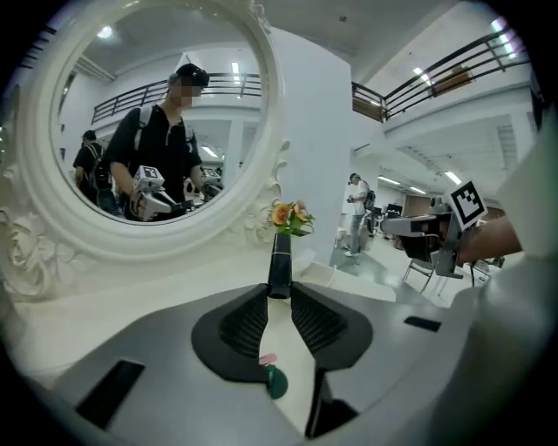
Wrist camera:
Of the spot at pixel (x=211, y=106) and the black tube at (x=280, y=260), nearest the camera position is the black tube at (x=280, y=260).
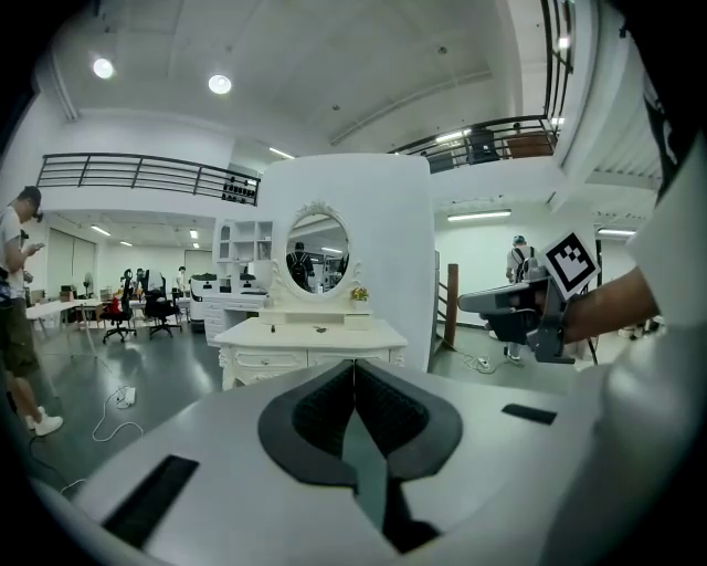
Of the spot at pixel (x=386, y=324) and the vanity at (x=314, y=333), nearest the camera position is the vanity at (x=314, y=333).
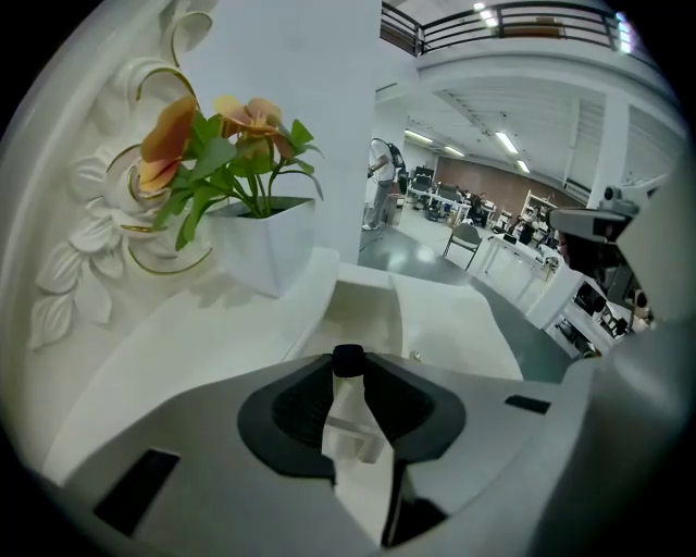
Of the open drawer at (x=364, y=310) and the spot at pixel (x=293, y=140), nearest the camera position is the spot at pixel (x=293, y=140).
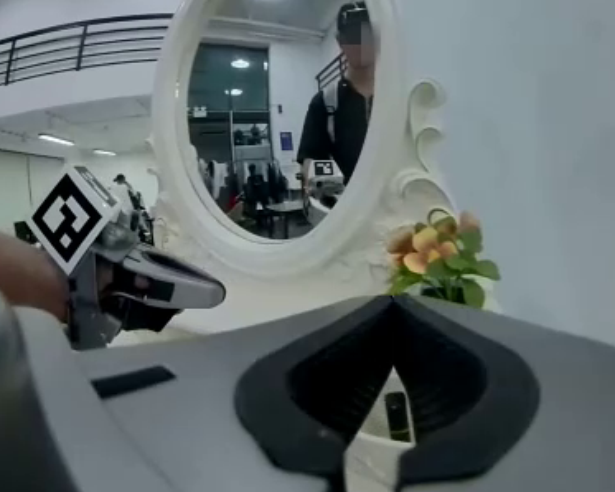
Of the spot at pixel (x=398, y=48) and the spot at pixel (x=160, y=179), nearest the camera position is the spot at pixel (x=398, y=48).
